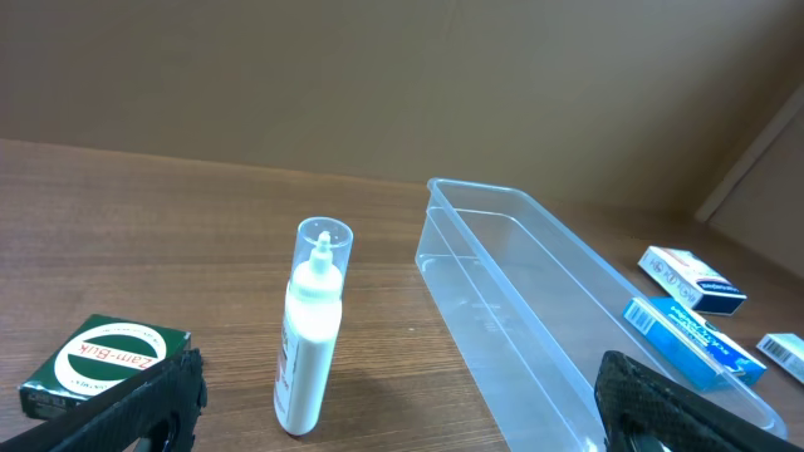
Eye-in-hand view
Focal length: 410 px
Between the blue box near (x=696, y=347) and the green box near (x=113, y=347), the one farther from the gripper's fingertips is the blue box.
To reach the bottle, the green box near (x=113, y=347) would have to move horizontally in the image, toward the right.
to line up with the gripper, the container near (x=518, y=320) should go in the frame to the left.
